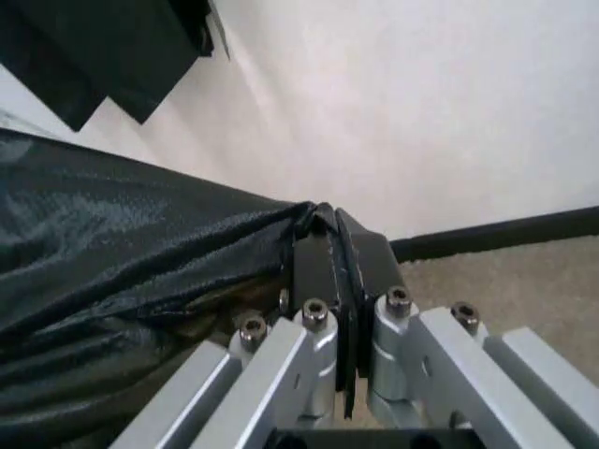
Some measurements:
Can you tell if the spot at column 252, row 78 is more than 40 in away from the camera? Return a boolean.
false

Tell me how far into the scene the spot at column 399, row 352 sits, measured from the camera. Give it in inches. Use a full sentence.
From the viewpoint of this photo, the spot at column 399, row 352 is 3.5 in away.

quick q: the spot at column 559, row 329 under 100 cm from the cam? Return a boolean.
true

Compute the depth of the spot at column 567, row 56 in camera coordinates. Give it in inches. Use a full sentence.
The z-distance from the camera to the spot at column 567, row 56 is 12.5 in.

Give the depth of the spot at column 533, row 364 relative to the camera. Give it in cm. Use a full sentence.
The spot at column 533, row 364 appears at a camera distance of 6.8 cm.

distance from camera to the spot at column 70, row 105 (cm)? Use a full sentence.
The spot at column 70, row 105 appears at a camera distance of 31.7 cm.

